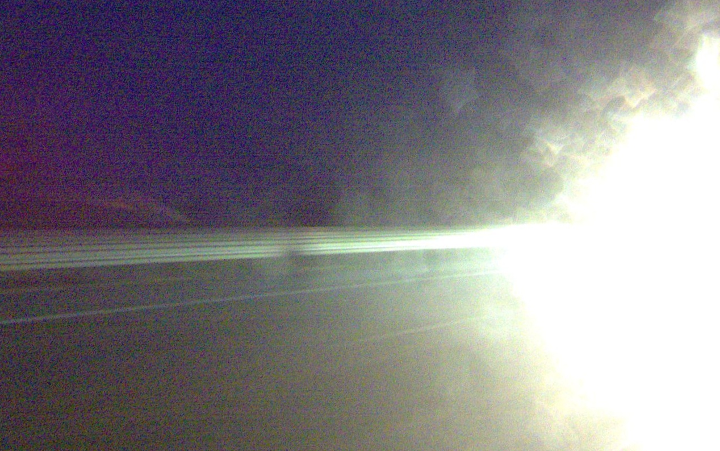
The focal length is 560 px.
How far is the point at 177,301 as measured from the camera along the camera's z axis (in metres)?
9.22

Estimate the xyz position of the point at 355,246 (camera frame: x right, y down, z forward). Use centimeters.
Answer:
(-14, 58, 1635)

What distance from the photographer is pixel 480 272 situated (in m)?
14.5

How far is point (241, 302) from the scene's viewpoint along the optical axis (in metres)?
9.54

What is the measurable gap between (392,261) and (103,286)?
8484 millimetres

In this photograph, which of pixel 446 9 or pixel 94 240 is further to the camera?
pixel 94 240

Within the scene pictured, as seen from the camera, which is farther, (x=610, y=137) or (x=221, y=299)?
(x=221, y=299)

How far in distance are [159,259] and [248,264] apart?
3391 millimetres

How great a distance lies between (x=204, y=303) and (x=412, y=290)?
399cm

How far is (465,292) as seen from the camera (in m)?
11.0

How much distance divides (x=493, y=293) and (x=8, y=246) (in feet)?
29.9

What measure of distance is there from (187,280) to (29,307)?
3.17 metres

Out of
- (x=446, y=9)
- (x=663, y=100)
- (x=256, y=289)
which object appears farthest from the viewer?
(x=256, y=289)

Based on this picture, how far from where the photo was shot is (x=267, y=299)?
9.62 metres

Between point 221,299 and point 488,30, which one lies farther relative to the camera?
point 221,299

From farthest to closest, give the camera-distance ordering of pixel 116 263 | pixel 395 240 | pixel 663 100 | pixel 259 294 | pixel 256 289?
pixel 395 240
pixel 116 263
pixel 256 289
pixel 259 294
pixel 663 100

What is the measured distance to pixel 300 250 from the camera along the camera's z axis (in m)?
15.0

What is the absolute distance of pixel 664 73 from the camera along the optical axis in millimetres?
2409

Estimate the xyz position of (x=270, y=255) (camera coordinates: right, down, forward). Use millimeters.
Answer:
(-2291, 728, 14325)

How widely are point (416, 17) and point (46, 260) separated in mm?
11539

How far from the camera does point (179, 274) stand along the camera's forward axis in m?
12.7

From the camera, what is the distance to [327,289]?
11008 millimetres

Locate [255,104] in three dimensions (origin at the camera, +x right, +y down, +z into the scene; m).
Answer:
(-0.44, -0.49, 2.36)
